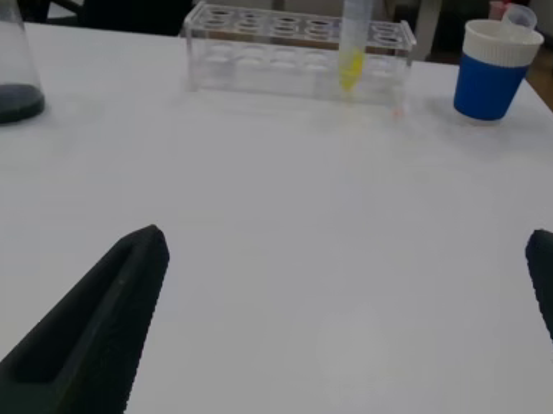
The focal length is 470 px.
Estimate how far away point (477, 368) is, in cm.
27.4
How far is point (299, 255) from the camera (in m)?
0.334
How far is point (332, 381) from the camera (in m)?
0.259
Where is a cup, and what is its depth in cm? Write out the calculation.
Pixel: (503, 43)
Edge pixels: (460, 66), (523, 76)
Size in pixels = √((523 - 460)² + (76 - 66)²) = 64 px
Actual size ≈ 6.3 cm
Distance = focal length × actual size / size in pixels = 470 × 6.3 / 64 = 46.3 cm
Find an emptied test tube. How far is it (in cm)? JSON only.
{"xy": [352, 59], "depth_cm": 49.3}
